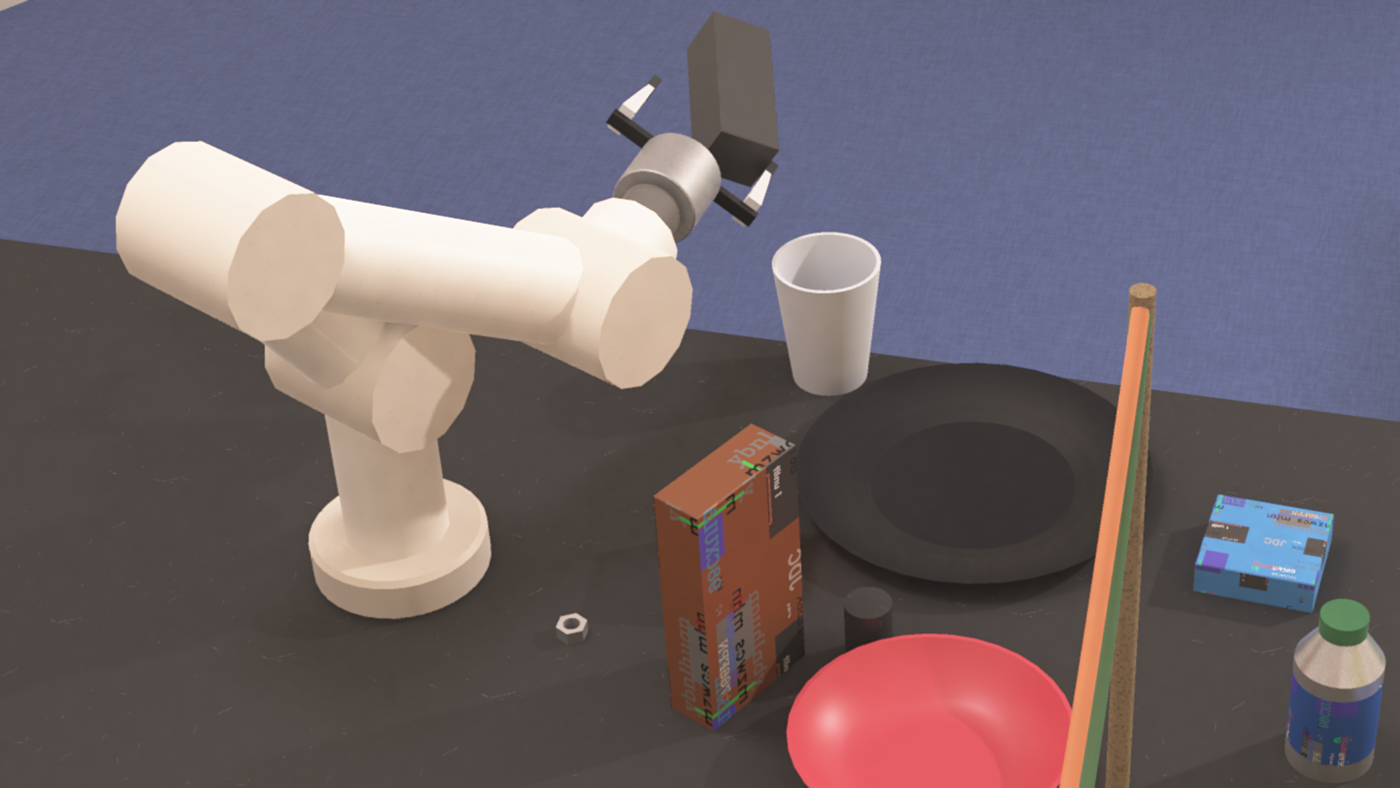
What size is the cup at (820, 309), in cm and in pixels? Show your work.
Physical span ~ 12.5 cm
Opposite edges: (810, 392), (830, 232)
Apparent span = sqrt((830 - 810)**2 + (392 - 232)**2) = 161 px
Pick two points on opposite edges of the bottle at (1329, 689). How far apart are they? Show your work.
Physical span ~ 5.4 cm
Opposite edges: (1291, 685), (1380, 696)
Apparent span = sqrt((1380 - 1291)**2 + (696 - 685)**2) = 90 px
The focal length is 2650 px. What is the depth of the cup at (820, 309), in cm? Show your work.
Depth = focal length * physical span / apparent span = 2650 * 12.5 / 161 = 205.7 cm
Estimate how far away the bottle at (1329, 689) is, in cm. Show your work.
Depth = focal length * physical span / apparent span = 2650 * 5.4 / 90 = 159.0 cm
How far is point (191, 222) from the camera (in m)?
1.617
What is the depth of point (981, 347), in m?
3.596
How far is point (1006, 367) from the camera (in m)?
2.034
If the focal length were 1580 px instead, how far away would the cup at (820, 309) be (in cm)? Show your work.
Depth = focal length * physical span / apparent span = 1580 * 12.5 / 161 = 122.7 cm
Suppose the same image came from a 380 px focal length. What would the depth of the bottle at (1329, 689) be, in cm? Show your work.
Depth = focal length * physical span / apparent span = 380 * 5.4 / 90 = 22.8 cm
